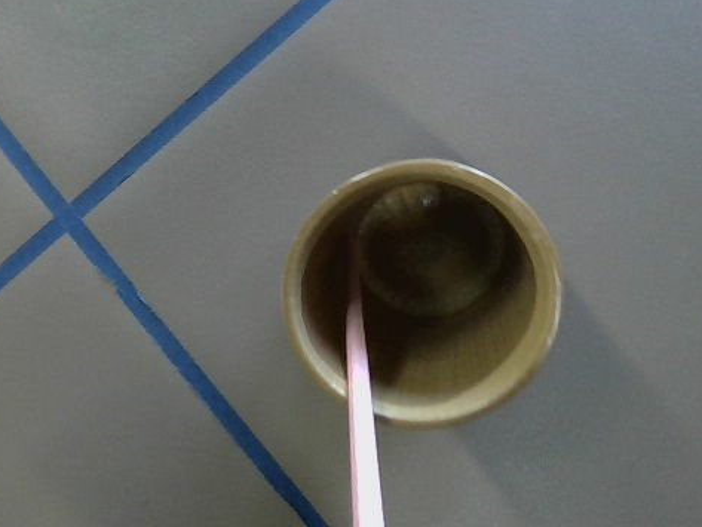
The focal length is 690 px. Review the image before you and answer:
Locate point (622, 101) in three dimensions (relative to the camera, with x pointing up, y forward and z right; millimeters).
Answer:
(76, 332, 128)

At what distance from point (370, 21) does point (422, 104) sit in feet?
0.156

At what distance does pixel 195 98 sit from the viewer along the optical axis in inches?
13.36

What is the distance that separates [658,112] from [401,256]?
138mm

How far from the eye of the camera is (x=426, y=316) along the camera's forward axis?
32.0 cm

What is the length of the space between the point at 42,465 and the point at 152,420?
0.208 feet

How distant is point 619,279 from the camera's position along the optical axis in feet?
1.093

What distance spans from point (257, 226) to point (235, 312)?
0.044 m

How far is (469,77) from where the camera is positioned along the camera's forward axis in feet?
1.097

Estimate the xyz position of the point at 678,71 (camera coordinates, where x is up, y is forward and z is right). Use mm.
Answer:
(89, 331, 153)

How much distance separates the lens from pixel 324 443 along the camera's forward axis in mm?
340

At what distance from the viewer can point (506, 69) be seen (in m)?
0.334

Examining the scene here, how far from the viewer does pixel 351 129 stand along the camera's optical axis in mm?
337

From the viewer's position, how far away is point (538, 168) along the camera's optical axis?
0.334 metres

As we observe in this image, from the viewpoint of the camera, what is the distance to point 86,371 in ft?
1.126

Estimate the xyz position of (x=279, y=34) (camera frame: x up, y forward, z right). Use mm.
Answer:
(112, 337, -35)

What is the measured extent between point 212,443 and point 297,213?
12.3 cm

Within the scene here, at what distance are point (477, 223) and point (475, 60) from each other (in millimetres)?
81
